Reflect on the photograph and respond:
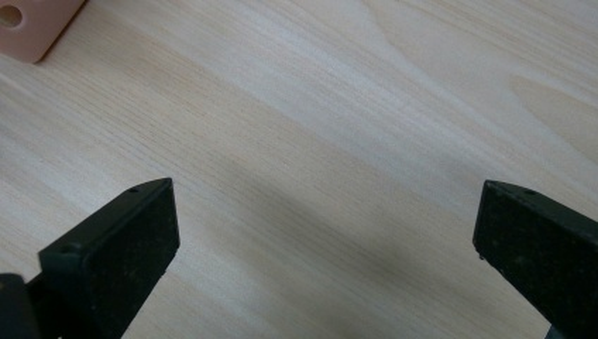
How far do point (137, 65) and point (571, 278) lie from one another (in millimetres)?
166

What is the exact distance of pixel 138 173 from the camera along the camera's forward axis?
132 millimetres

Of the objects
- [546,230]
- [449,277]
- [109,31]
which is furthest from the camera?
[109,31]

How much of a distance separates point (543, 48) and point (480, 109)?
0.040 meters

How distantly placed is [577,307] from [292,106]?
0.108 meters

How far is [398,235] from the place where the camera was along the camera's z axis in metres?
0.124

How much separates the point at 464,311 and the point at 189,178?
12.3cm

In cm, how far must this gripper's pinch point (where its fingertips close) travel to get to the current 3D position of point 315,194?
1.6

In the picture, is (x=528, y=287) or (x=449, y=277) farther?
(x=449, y=277)

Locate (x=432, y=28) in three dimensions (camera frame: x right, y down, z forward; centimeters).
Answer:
(5.9, -6.2, 13.5)

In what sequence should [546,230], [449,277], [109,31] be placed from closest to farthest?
[546,230] < [449,277] < [109,31]

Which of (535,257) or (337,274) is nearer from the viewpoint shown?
(535,257)

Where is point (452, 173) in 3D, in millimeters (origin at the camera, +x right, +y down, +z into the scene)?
(64, 2, 126)

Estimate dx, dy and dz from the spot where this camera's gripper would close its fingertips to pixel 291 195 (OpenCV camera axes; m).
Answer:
(-0.012, 0.004, 0.016)

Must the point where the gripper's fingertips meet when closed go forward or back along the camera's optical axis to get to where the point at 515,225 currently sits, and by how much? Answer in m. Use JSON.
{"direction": "back", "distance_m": 0.036}

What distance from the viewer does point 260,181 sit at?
0.424 ft

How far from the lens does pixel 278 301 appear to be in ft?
0.402

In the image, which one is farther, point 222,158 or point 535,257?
point 222,158

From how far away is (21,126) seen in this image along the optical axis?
0.451ft

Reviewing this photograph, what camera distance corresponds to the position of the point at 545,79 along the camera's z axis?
0.427 feet

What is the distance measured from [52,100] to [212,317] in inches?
4.72

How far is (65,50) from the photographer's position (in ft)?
0.465

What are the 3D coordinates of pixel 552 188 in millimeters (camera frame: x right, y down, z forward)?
(103, 8, 124)

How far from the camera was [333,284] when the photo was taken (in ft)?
0.402

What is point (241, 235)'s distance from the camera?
0.126 metres

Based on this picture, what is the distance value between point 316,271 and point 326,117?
6.4cm

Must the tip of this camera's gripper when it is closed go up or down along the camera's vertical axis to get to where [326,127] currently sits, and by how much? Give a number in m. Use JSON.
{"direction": "up", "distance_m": 0.024}
